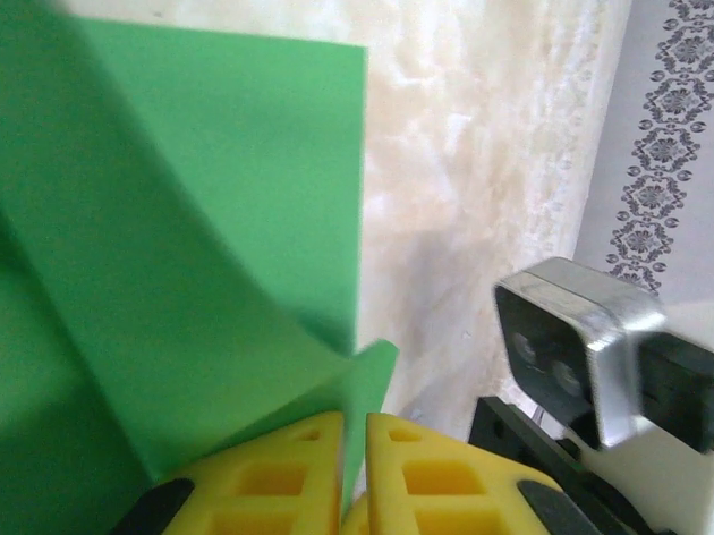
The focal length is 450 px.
(1) From this vantage point, how far off is pixel [558, 274] in meters? A rough figure will do.
Solution: 0.13
(2) In this photo, does pixel [696, 243] lie less than 0.2 m from the point the shot was taken from? Write 1 for yes and 0 for no.
Solution: 0
(3) Distance, pixel [558, 274] to pixel [696, 243] in meters? A rough figure will do.
Solution: 0.57
